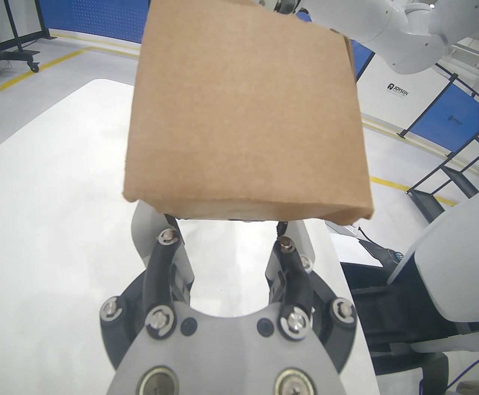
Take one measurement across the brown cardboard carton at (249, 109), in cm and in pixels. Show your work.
True size ≈ 8.3 cm
Edges: (132, 105), (360, 114)
Size in the image = √((360 - 132)² + (114 - 105)²) = 228 px
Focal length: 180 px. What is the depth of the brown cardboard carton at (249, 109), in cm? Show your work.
Distance from the camera = focal length × true size / size in the image = 180 × 8.3 / 228 = 6.6 cm
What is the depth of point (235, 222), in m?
0.296
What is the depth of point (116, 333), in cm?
6.3
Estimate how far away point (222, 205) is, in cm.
6.3
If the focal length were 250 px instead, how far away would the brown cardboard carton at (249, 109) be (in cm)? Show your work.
Distance from the camera = focal length × true size / size in the image = 250 × 8.3 / 228 = 9.1 cm
